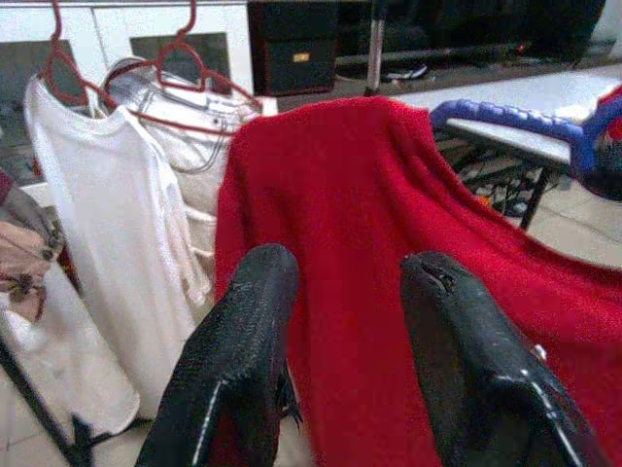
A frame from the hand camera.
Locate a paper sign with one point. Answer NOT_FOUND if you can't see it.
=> NOT_FOUND
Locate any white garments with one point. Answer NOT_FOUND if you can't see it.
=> [107, 224]
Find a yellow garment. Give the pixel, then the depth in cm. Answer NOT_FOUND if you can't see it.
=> NOT_FOUND
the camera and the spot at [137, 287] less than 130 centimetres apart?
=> yes
